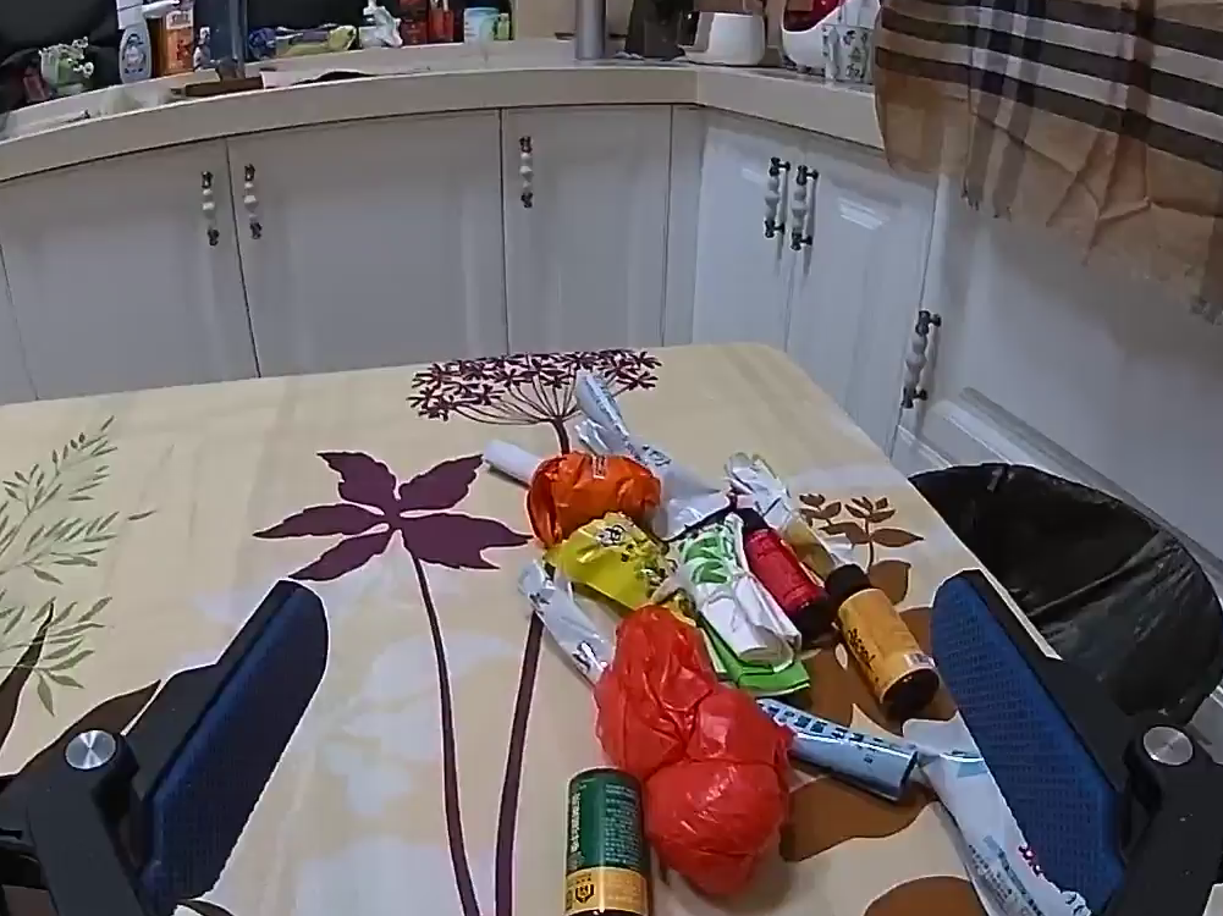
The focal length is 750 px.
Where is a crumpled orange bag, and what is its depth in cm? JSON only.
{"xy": [700, 744], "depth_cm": 20.1}
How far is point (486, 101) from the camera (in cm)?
109.4
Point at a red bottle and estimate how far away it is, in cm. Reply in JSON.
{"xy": [780, 569], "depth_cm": 30.0}
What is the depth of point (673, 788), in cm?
19.2
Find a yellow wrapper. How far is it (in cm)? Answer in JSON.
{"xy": [616, 556], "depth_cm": 31.0}
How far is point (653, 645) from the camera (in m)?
0.24
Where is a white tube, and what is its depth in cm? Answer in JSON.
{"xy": [996, 843], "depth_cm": 18.0}
